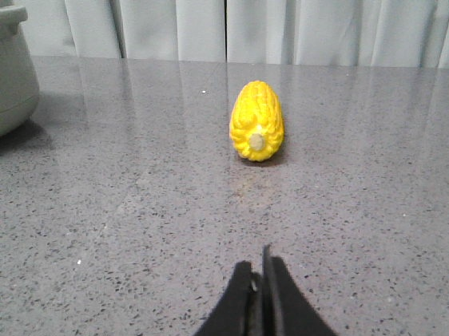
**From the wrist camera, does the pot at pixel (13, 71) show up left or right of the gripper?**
I'd say left.

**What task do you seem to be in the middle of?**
I seem to be approaching the yellow corn-like object on the counter, probably to pick it up.

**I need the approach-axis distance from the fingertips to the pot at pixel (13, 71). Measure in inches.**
10.9in from the fingertips.

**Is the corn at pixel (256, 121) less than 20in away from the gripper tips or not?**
Yes.

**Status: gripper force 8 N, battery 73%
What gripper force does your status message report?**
8 N

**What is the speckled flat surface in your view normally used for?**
Putting things on, as a countertop

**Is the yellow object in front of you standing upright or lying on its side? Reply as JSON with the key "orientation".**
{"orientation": "lying on its side"}

